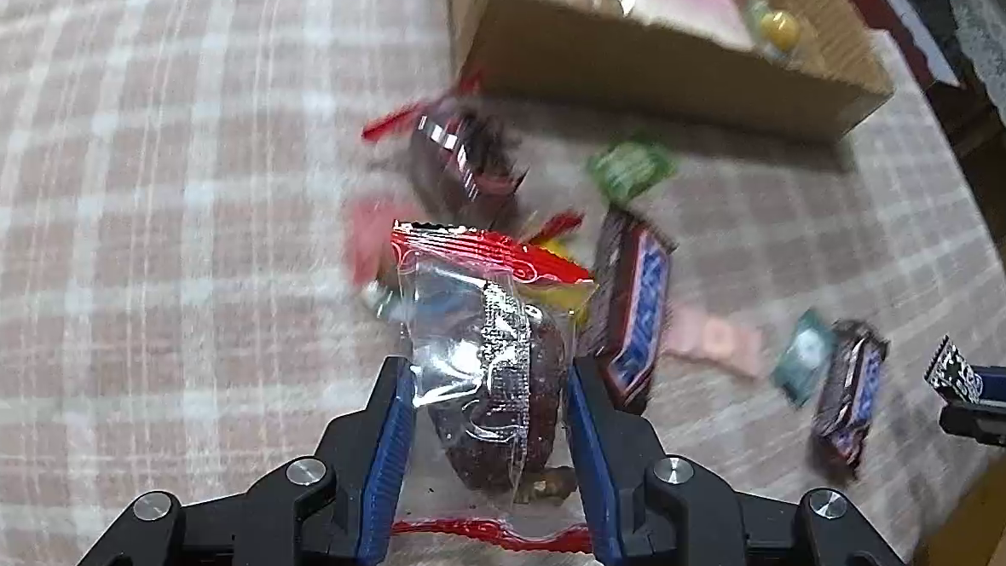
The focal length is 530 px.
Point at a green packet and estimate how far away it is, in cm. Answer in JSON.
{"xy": [625, 168], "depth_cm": 22.8}
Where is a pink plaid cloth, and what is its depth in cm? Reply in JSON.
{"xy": [104, 299], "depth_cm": 15.0}
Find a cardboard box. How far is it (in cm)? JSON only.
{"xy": [530, 25], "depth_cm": 18.5}
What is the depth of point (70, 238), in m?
0.15
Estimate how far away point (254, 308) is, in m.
0.17
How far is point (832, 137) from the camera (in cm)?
27.8
